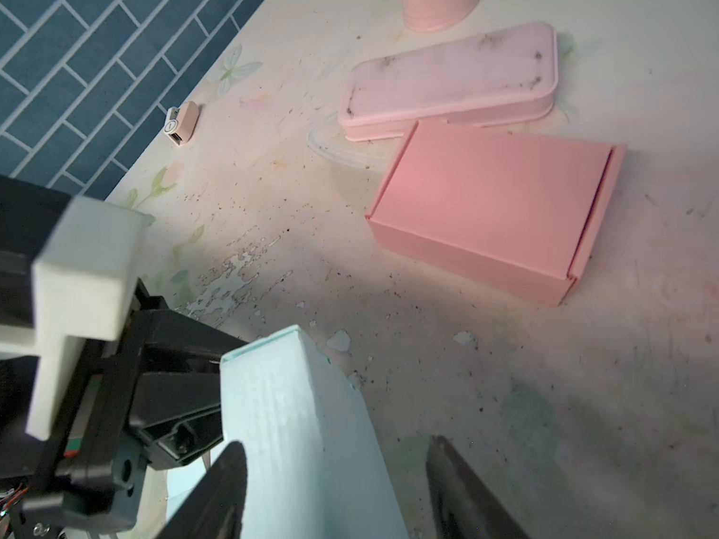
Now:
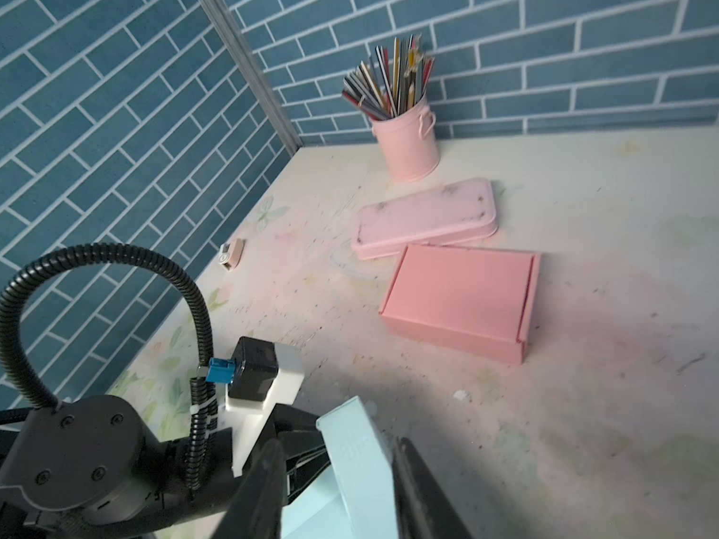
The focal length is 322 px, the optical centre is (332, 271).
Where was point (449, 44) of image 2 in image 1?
out of view
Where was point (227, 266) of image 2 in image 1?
[176, 138]
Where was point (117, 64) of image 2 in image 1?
out of view
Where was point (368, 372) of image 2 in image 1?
[343, 294]
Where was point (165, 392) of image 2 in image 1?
hidden
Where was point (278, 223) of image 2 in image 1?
[246, 86]
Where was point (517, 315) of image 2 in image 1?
[574, 237]
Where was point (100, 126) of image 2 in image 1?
out of view
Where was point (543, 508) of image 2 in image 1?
[557, 500]
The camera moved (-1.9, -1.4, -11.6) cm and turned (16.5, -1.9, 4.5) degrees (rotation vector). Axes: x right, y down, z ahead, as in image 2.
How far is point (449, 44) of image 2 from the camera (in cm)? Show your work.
Same point in image 1: out of view, so can't triangulate
Depth by eye ≈ 50.4 cm
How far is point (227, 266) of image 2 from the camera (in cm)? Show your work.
Same point in image 1: (176, 138)
Lens distortion: small, but non-square pixels can throw off triangulation
Depth by eye ≈ 65.9 cm
